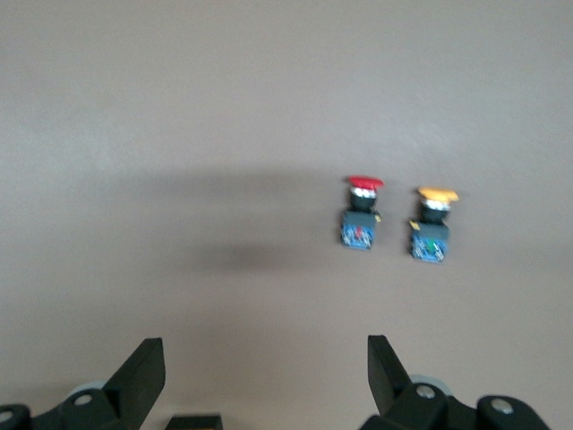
Prompt: Could you tell me the side and height adjustment to line the gripper up with the red-capped button at (362, 211), in millimetres?
Response: right by 93 and up by 39

Prompt: Tell me the along-axis distance from the gripper's tips to the red-capped button at (362, 211). [millimetres] Number only.
Response: 221

